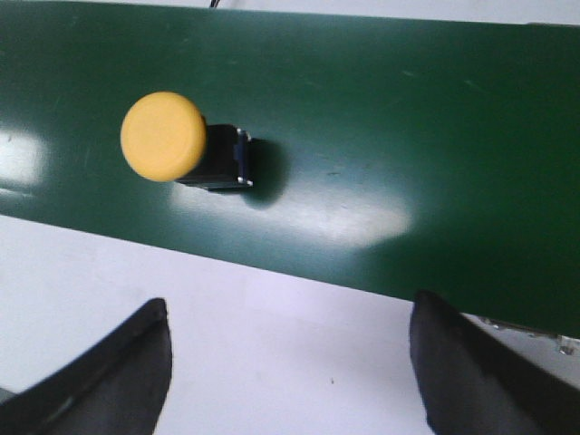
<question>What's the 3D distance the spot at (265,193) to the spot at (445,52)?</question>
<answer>The Euclidean distance from the spot at (265,193) to the spot at (445,52) measures 122 millimetres.</answer>
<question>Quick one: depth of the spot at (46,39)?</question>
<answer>The z-distance from the camera to the spot at (46,39) is 297 millimetres.</answer>
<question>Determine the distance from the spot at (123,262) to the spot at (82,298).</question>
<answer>Going straight from the spot at (123,262) to the spot at (82,298) covers 46 millimetres.</answer>
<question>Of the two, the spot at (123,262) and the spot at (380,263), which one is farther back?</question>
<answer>In terms of distance to the camera, between the spot at (123,262) and the spot at (380,263) the larger belongs to the spot at (123,262).</answer>
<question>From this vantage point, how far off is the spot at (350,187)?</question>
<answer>The camera sees the spot at (350,187) at a depth of 243 millimetres.</answer>
